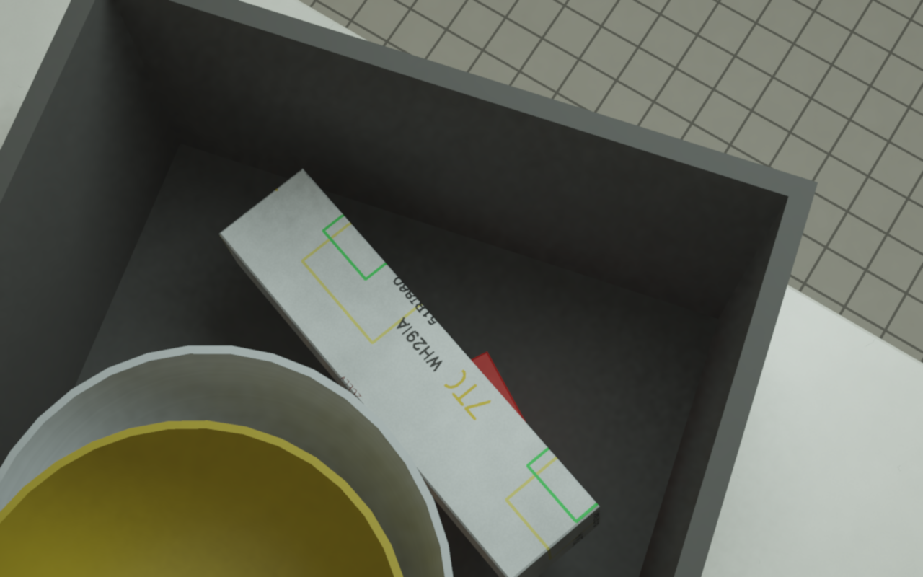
Input: Estimate the camera's range to the box at column 412, row 380. (Unit: meters) Format: JSON
Output: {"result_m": 0.635}
Input: farther from camera: pixel column 168, row 340 or pixel column 704, row 501? Format: JSON
Output: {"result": "pixel column 168, row 340"}
Input: i need the depth for pixel column 596, row 264
(Unit: meters) Format: JSON
Output: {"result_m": 0.717}
Input: Relative to the camera, is pixel column 898, row 58 farther off than pixel column 15, row 521? Format: JSON
Output: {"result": true}
Input: Using depth, how far is the box at column 412, row 380 from pixel column 596, row 264? (Unit: meters) Format: JSON
Output: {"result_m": 0.128}
